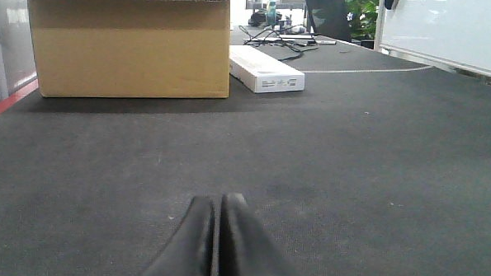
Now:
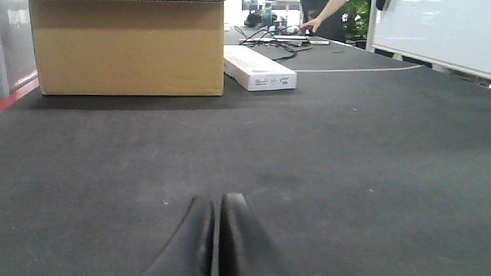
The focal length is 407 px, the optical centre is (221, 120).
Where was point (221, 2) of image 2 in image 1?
[227, 0]
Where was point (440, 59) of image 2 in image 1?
[448, 59]
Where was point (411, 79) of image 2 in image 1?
[422, 80]
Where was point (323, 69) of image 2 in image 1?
[331, 70]
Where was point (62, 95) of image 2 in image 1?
[62, 98]
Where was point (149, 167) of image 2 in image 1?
[153, 176]
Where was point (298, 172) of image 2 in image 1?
[311, 182]
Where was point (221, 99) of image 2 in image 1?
[227, 101]
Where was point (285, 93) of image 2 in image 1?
[292, 95]
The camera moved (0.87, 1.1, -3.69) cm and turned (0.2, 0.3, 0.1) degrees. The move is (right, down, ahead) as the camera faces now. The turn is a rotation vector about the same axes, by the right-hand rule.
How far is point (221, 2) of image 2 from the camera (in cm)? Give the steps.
Match in image 1: (227, 0)
Lens distortion: small
Without the rotation = (227, 0) rotated by (-0.2, -0.3, -0.1) degrees = (225, 2)
Parallax in x = 225 - 221 = 4 px, too small to triangulate
Estimated depth ≈ 94.0 cm
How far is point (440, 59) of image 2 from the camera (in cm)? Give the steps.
Match in image 1: (448, 59)
Lens distortion: small
Without the rotation = (448, 59) rotated by (-0.2, -0.3, -0.1) degrees = (445, 60)
Parallax in x = 445 - 440 = 5 px, too small to triangulate
Estimated depth ≈ 142.7 cm
